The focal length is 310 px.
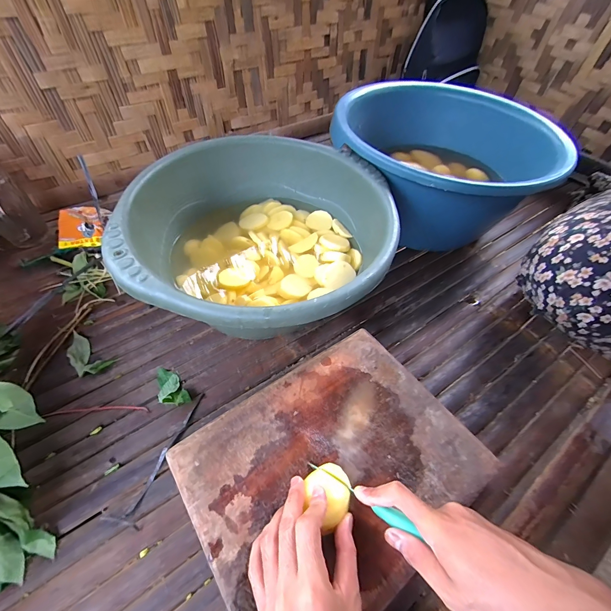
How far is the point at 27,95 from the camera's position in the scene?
1.607ft

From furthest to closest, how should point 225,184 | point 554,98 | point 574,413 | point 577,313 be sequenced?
point 554,98
point 225,184
point 574,413
point 577,313

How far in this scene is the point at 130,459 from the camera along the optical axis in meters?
0.358

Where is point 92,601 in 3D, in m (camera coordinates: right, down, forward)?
(-0.194, 0.269, 0.284)

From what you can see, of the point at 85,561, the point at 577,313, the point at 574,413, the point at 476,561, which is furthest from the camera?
the point at 574,413

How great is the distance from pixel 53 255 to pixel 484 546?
2.239 feet

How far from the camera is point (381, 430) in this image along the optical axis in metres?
0.365

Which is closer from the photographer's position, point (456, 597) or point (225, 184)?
point (456, 597)

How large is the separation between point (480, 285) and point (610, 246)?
20.5 cm

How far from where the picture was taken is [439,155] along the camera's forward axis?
0.695 meters

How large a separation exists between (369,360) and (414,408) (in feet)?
0.260

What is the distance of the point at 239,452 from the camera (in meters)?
0.338

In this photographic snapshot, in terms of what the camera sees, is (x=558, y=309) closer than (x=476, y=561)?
No

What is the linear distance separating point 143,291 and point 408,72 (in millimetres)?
828

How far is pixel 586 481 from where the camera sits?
35.6 centimetres

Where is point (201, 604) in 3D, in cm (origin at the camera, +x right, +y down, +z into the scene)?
(-9.5, 27.4, 28.5)

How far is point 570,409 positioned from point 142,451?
0.551 meters

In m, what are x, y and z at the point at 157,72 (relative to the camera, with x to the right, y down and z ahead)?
(-0.269, -0.421, 0.564)

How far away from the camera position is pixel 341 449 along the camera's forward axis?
0.353 m

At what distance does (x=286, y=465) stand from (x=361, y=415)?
0.348 ft

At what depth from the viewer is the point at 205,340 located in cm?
45.7

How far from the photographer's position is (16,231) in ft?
1.690

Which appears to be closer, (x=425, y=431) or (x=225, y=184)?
(x=425, y=431)
